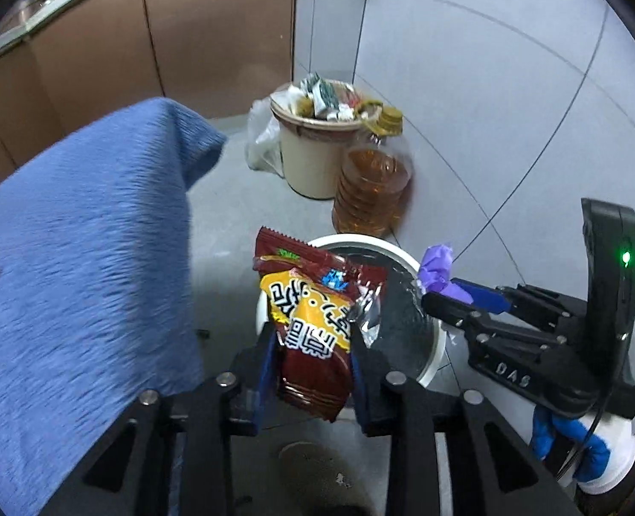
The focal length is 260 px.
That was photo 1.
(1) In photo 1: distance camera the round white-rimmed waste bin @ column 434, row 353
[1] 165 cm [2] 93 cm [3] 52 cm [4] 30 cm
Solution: [4] 30 cm
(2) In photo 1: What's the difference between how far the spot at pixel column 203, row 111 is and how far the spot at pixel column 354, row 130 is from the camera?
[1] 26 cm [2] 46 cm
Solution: [1] 26 cm
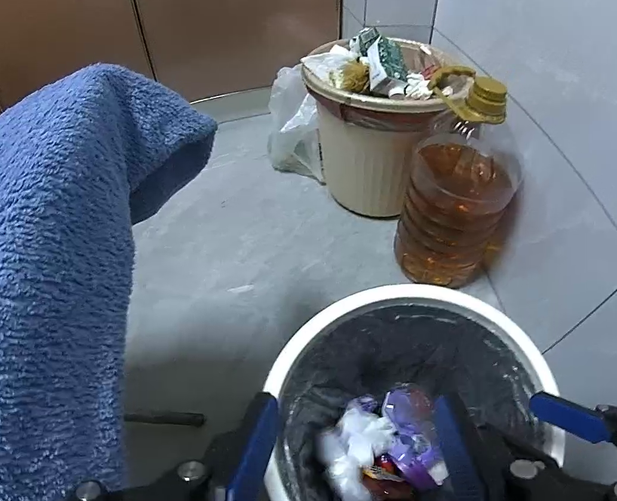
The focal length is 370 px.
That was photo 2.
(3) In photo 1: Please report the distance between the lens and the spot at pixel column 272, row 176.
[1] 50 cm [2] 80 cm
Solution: [2] 80 cm
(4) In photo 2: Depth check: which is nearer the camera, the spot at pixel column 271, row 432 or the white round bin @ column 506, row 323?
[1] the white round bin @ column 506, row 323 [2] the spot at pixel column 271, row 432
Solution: [2] the spot at pixel column 271, row 432
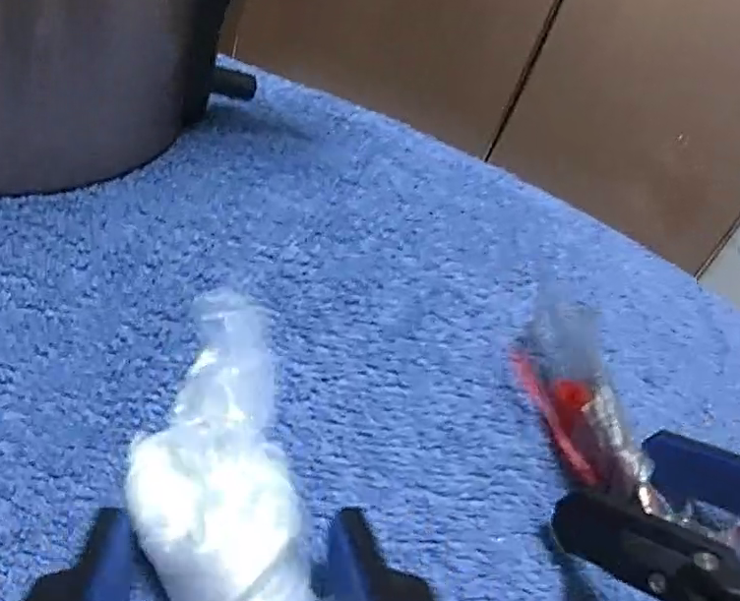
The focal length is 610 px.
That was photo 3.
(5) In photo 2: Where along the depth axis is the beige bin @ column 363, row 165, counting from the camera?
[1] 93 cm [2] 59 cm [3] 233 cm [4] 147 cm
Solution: [2] 59 cm
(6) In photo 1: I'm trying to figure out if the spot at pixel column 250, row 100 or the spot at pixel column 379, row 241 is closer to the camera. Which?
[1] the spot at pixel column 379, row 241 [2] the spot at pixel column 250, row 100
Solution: [1] the spot at pixel column 379, row 241
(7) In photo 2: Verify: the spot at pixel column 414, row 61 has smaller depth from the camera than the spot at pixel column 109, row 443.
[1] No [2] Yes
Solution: [1] No
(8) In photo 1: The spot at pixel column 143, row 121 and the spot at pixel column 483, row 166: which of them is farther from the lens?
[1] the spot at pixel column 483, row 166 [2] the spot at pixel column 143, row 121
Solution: [1] the spot at pixel column 483, row 166
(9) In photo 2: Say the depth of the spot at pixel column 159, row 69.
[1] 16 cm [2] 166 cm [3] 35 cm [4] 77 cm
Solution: [4] 77 cm
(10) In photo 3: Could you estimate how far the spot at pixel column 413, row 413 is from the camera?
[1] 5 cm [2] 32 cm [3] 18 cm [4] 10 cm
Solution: [3] 18 cm
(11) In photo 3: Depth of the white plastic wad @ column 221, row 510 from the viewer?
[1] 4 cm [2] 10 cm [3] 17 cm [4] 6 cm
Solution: [2] 10 cm
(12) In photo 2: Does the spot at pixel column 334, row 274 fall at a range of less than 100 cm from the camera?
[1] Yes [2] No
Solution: [1] Yes
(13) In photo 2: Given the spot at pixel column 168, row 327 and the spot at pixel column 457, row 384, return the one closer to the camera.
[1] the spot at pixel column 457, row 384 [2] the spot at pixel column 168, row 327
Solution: [1] the spot at pixel column 457, row 384
